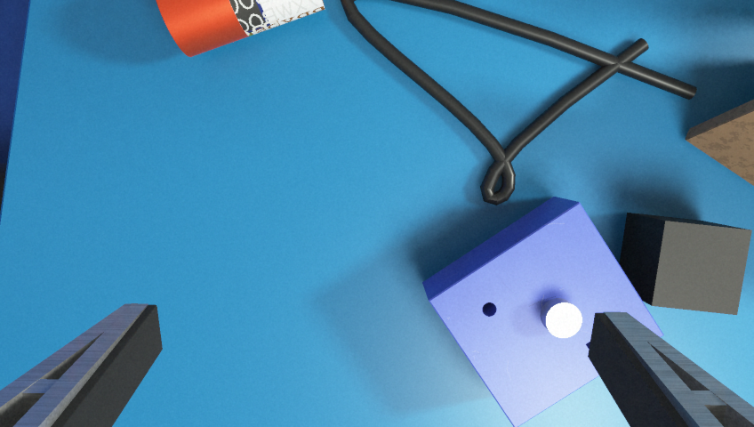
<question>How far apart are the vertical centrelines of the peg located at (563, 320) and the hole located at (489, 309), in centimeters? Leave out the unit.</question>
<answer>2.8</answer>
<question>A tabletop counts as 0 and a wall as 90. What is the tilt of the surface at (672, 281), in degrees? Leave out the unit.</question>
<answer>0</answer>
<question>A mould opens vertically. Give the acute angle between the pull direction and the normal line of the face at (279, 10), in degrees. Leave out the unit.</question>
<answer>58</answer>
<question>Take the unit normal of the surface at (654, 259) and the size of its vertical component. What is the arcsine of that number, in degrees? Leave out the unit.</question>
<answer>1</answer>
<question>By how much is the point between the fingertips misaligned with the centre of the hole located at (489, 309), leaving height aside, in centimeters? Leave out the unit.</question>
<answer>5.4</answer>
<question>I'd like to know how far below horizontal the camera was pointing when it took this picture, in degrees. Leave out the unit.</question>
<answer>84</answer>
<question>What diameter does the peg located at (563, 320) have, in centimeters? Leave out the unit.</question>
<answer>1.4</answer>
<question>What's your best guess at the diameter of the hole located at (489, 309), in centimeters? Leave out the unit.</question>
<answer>0.6</answer>
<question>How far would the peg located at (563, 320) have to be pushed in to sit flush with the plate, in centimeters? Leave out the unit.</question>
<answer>0.8</answer>
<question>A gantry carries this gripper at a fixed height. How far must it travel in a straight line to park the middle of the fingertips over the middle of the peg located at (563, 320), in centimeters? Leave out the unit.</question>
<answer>7.9</answer>
